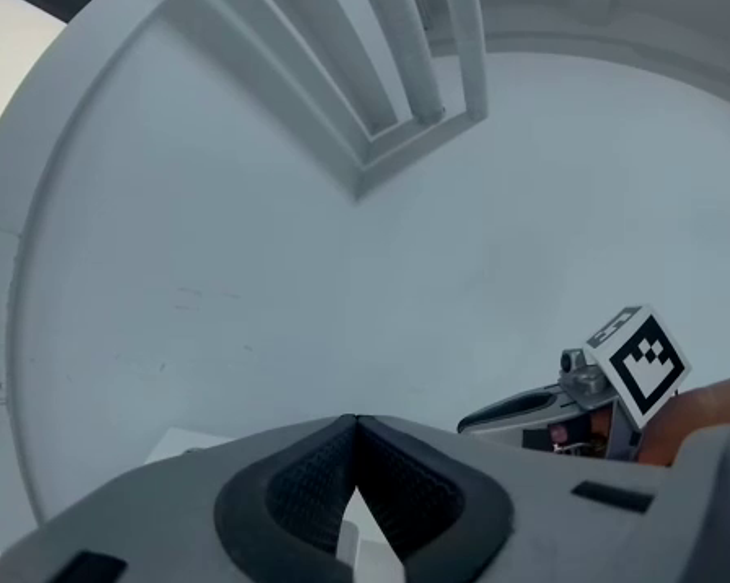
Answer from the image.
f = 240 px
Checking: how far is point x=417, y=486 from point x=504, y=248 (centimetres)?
86 centimetres
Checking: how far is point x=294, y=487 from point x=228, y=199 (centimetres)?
62 centimetres
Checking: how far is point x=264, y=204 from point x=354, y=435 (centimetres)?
67 centimetres
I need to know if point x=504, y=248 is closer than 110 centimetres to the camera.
yep
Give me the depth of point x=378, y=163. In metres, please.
1.04 metres
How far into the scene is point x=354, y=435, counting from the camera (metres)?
0.09 metres
